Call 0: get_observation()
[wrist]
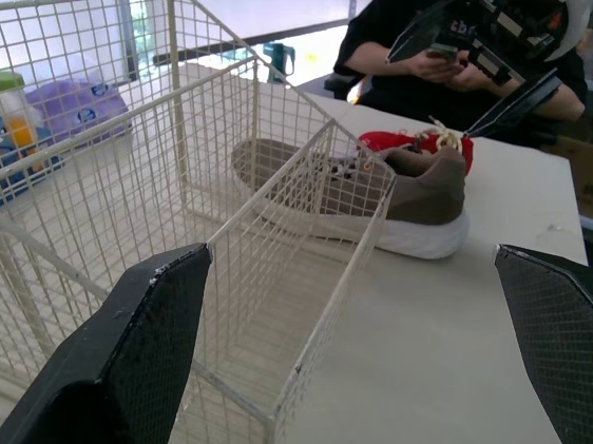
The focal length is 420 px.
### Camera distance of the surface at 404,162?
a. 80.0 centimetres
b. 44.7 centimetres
b

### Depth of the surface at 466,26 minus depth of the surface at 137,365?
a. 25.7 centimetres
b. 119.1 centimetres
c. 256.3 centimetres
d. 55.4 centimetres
a

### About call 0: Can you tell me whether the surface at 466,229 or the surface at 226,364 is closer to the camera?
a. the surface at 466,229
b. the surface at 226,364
b

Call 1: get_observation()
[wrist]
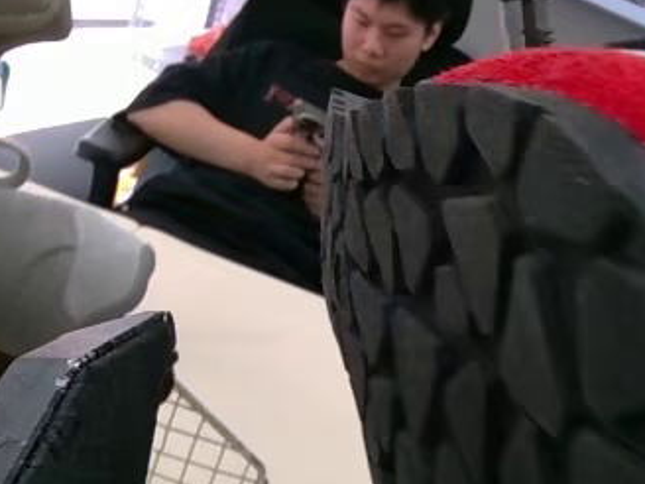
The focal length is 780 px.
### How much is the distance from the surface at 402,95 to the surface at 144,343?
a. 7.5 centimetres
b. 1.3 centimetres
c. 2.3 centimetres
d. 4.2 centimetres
d

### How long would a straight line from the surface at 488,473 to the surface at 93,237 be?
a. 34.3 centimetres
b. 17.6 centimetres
b

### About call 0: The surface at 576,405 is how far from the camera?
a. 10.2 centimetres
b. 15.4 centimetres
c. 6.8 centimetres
c

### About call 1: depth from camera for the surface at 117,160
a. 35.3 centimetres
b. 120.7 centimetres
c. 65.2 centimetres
b

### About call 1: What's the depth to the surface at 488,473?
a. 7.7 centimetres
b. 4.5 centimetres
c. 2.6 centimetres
a

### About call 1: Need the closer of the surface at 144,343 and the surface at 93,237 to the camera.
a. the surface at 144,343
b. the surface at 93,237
a

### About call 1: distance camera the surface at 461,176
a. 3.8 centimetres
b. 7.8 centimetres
b

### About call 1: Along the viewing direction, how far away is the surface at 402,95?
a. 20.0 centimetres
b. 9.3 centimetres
b

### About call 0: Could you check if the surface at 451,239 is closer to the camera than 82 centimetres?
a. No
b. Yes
b

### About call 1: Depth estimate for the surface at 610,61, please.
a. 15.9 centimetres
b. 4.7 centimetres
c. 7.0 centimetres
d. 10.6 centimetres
c

